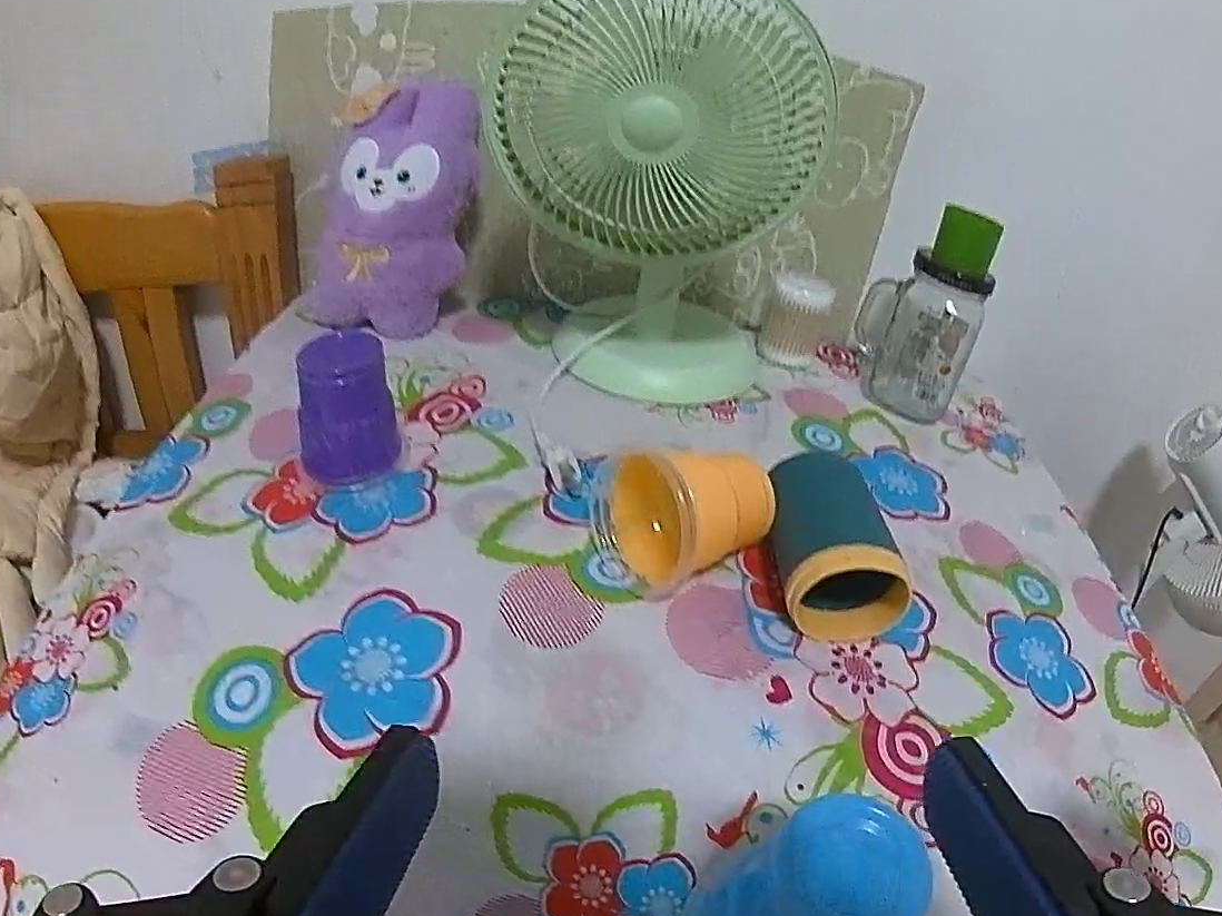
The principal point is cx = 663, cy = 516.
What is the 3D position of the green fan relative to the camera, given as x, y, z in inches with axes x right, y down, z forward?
[-0.2, -10.2, 12.8]
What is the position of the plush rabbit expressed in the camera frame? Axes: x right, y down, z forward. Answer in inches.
[-8.5, -11.7, 18.1]
